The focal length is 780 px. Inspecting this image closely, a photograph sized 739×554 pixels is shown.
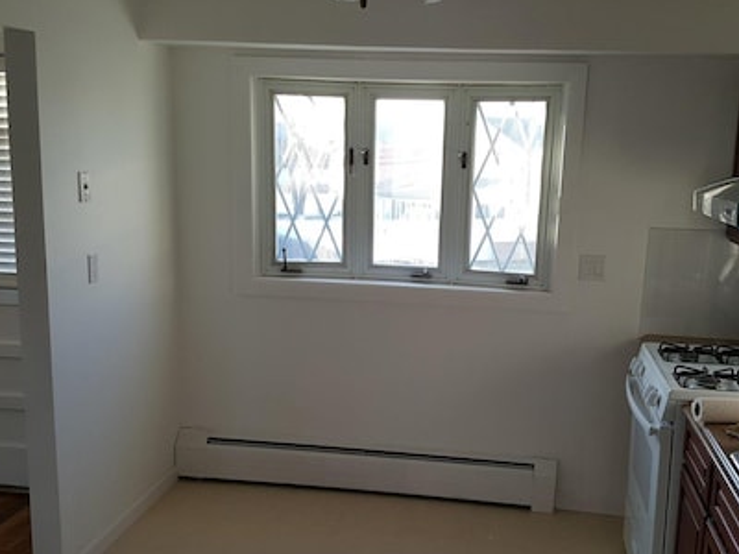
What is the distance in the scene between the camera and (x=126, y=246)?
3400mm

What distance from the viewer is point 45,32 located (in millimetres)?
2788

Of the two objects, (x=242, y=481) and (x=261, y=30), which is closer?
(x=261, y=30)

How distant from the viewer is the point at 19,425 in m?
3.86

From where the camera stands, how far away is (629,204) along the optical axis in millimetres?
3444

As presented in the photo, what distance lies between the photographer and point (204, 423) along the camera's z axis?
4.05m

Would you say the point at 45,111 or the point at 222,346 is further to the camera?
the point at 222,346

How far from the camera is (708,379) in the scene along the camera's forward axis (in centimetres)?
277

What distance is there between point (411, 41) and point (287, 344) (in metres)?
1.57

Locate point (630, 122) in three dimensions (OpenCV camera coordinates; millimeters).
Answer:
(1148, -677, 3395)

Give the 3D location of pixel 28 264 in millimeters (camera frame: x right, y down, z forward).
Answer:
(-1204, -41, 2851)

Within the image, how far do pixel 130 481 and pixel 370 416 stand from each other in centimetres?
115

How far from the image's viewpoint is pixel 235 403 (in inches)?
158

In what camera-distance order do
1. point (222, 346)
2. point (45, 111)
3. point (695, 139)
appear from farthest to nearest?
point (222, 346) → point (695, 139) → point (45, 111)

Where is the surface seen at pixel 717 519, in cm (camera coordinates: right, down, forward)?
(100, 70, 217)

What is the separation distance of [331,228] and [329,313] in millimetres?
423

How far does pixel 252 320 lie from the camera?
390 centimetres

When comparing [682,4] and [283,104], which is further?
[283,104]

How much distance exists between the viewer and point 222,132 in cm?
377

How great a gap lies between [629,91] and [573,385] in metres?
1.36

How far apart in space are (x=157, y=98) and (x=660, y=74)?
2.23 m

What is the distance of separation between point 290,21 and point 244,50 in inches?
16.8

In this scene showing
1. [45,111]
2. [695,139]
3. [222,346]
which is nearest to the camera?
[45,111]
